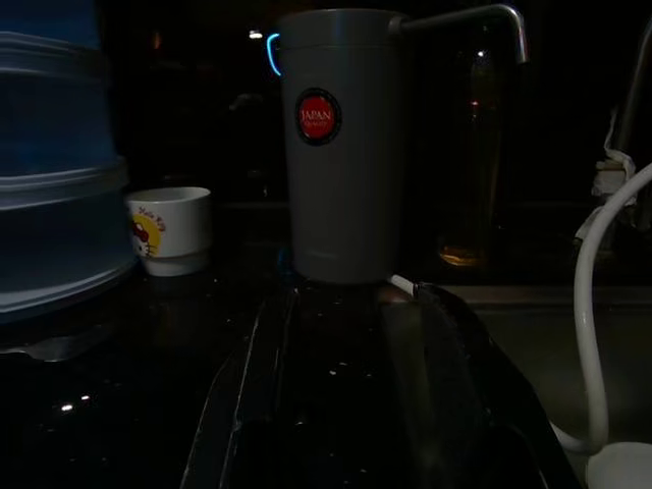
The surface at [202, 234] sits 435mm from the camera.
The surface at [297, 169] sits 390mm from the camera.
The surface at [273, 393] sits 67mm from the camera.
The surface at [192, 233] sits 424mm from the camera.
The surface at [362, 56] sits 339mm from the camera.
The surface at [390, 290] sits 424mm from the camera.
